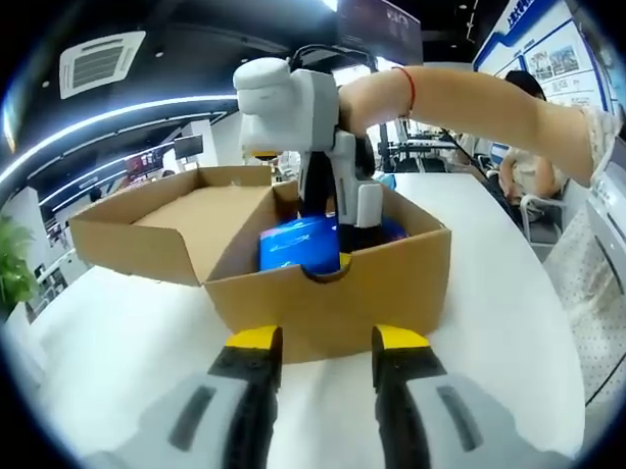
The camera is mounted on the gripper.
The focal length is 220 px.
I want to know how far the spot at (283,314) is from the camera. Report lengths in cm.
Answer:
Depth: 13.2 centimetres.
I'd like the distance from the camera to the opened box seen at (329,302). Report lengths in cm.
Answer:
I'd say 13.0 centimetres.
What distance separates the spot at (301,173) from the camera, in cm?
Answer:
21.5 centimetres, roughly.
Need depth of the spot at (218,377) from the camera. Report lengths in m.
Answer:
The depth is 0.064 metres.
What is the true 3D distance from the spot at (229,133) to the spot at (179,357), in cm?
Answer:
Roughly 616.7 centimetres.
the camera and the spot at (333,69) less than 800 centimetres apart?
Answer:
yes
